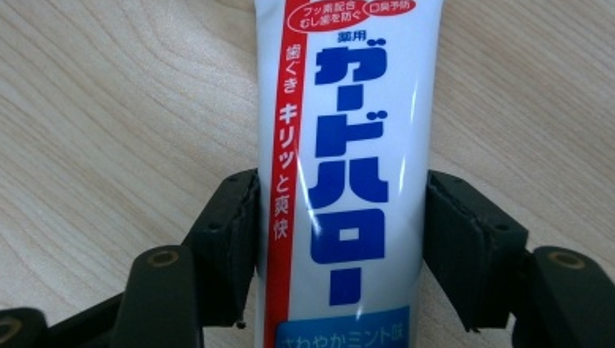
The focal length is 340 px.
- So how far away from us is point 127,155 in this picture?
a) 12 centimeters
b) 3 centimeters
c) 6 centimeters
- a
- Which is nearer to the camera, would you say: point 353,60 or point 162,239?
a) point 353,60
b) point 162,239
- a
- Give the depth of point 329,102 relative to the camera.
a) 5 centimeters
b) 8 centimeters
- b
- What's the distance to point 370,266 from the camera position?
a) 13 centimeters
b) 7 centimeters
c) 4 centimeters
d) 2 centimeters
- b
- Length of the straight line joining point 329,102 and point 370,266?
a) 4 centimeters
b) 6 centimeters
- a
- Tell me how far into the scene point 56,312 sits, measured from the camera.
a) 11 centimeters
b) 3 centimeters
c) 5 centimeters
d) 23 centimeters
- a
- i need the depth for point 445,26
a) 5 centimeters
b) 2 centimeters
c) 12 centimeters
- c
